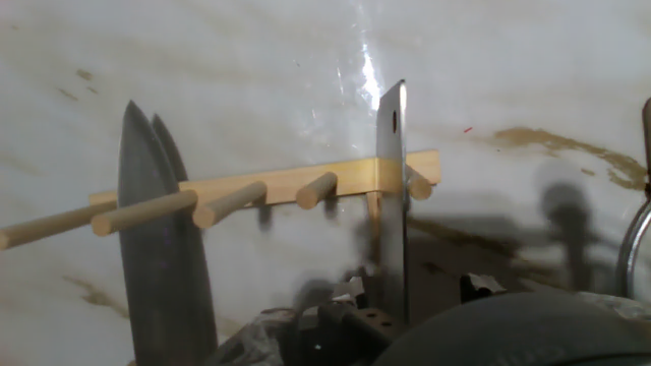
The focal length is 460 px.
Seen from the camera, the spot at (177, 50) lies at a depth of 0.290 m.
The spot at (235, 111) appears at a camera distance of 0.289 m.
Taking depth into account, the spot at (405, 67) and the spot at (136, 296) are 0.204 m apart.
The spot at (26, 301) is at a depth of 0.309 m.
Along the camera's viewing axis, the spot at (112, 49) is 0.293 m out.
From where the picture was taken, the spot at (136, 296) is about 0.257 m away.
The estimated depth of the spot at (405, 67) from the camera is 0.280 m.
